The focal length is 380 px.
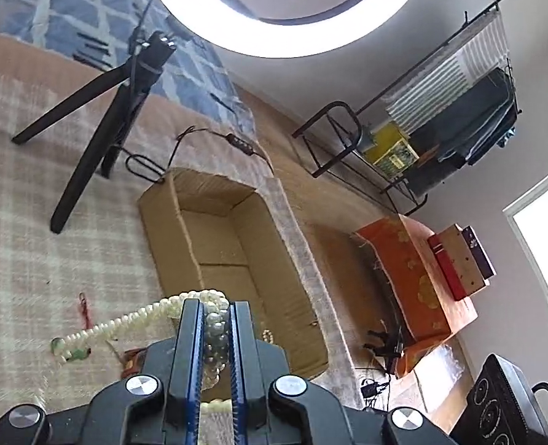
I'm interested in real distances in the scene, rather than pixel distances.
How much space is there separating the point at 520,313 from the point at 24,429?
142.40 inches

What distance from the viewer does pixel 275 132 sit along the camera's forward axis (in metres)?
2.015

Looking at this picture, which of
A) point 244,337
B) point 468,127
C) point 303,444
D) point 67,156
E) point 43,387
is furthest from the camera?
point 468,127

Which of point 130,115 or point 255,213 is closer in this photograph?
point 130,115

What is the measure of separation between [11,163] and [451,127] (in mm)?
2446

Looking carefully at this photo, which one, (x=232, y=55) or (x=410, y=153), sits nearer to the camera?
(x=232, y=55)

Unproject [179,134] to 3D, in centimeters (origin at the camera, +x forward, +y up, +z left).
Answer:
(58.1, 14.1, 14.9)

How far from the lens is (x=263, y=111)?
207.9cm

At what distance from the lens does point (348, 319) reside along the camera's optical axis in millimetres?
1457

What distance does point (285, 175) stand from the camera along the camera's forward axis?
1782mm

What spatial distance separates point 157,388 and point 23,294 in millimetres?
249

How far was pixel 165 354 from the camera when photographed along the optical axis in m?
0.092

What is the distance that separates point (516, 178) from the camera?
2913 mm

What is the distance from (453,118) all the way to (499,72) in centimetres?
49.4

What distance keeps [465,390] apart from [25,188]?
2.979 metres

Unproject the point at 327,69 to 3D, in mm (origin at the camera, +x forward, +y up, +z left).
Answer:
(2156, 917, -348)

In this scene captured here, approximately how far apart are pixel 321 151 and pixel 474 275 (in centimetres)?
123.6

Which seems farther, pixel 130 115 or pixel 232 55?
pixel 232 55

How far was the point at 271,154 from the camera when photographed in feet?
5.875

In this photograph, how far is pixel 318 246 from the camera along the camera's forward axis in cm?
160.5

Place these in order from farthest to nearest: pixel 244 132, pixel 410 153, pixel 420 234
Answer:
pixel 410 153 → pixel 420 234 → pixel 244 132

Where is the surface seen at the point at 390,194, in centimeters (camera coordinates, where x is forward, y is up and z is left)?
(347.5, 25.5, -111.0)

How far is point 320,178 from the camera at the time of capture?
216.6cm
